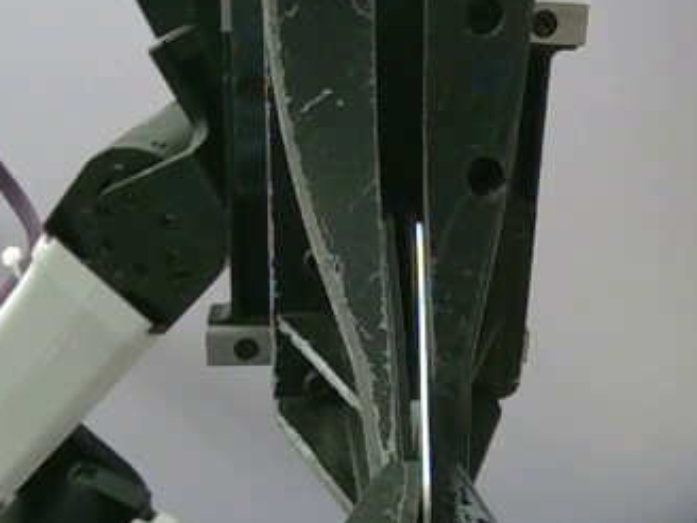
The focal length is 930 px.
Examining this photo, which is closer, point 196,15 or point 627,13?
point 196,15

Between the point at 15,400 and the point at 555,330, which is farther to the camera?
the point at 555,330

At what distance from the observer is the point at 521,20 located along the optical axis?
7.28 inches

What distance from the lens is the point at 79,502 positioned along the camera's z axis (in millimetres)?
447

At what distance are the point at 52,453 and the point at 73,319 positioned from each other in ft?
0.37

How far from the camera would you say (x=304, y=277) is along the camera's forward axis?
8.14 inches

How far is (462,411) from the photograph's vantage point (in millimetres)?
160

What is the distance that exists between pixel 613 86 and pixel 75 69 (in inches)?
14.97

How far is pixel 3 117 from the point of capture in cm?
70.5

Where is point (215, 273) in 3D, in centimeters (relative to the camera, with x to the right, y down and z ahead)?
(-4.4, 0.4, 31.8)

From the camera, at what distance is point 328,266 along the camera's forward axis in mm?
174

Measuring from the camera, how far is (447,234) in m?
0.18

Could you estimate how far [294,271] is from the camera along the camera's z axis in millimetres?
207

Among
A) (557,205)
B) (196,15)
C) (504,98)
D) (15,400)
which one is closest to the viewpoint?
(504,98)

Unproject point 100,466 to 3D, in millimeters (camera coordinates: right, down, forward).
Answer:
(-120, 100, 456)

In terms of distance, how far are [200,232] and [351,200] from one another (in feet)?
0.46

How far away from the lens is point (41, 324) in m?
0.37

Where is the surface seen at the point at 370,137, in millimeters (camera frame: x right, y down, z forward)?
(5, -24, 182)

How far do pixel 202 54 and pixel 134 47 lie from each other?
0.41 metres

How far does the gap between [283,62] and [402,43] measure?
0.080ft

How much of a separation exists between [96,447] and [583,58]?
411 millimetres

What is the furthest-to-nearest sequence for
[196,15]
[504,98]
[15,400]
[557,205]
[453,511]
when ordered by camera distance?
[557,205] → [15,400] → [196,15] → [504,98] → [453,511]

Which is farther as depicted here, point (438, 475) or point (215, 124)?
point (215, 124)
